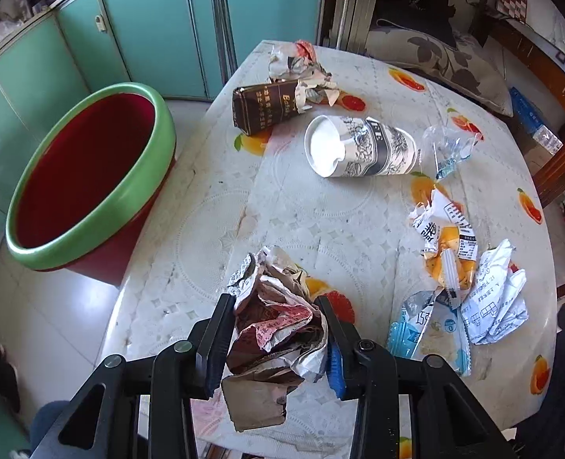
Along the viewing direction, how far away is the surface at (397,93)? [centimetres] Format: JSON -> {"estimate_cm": 28.4}
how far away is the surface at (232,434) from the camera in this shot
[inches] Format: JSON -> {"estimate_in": 4.6}
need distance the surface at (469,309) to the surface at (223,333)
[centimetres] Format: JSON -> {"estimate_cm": 18.4}
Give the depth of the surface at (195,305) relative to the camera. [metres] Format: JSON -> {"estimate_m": 0.156}
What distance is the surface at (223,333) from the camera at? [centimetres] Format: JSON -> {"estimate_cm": 8.4}
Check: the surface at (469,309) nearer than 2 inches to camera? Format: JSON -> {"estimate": false}
